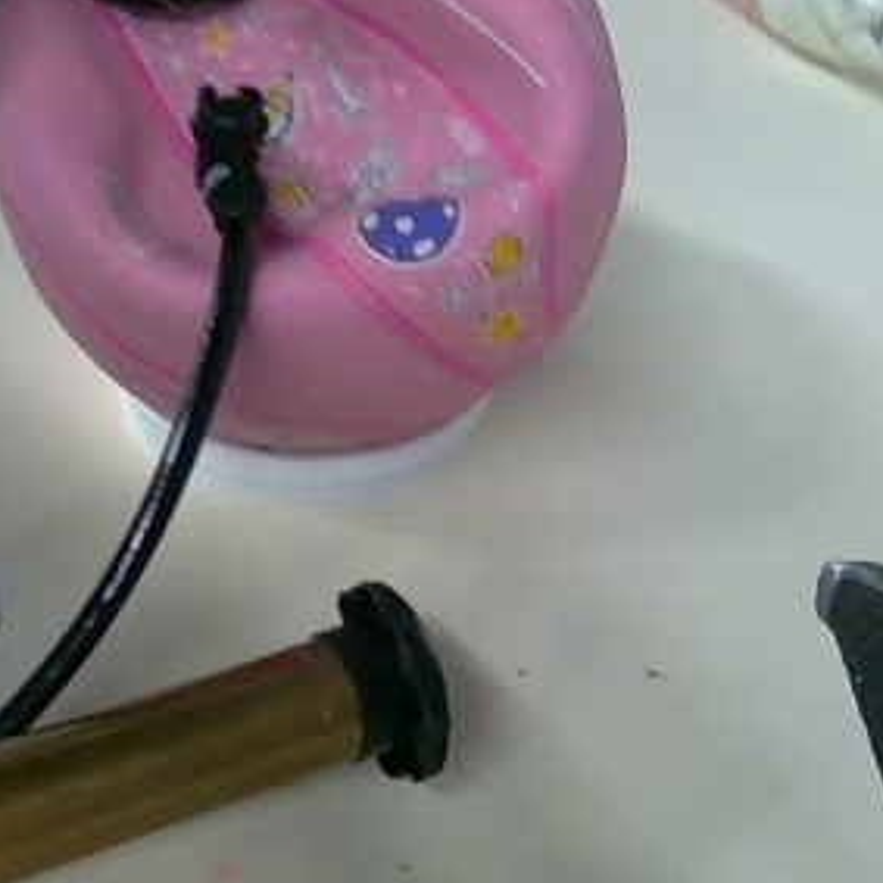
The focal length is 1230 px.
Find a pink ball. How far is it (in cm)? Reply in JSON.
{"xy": [422, 35], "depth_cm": 28.6}
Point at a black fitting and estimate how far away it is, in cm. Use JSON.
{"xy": [226, 123], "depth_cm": 27.6}
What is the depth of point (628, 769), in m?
0.276
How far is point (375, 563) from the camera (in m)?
0.324
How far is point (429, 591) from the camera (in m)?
0.316
